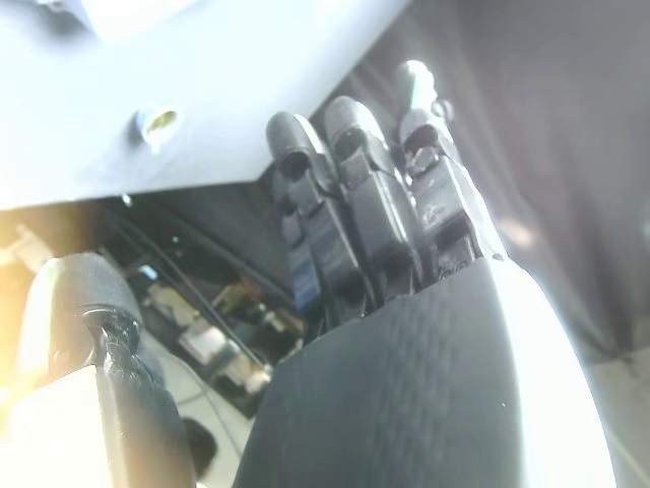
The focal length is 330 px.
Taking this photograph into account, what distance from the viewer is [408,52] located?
25.52 inches
